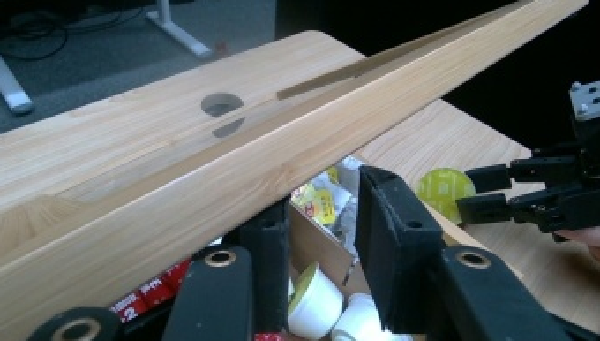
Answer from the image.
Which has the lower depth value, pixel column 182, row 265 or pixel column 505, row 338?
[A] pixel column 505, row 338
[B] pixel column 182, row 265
[A]
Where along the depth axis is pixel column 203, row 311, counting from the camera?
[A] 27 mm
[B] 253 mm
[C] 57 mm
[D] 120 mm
[C]
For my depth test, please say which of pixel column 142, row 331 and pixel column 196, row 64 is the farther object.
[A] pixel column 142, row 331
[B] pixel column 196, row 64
[B]
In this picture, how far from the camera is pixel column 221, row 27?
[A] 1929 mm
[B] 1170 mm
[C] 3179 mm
[A]
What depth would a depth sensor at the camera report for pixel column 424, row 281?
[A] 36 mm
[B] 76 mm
[B]
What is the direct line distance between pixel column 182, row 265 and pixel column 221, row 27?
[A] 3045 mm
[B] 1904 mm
[B]
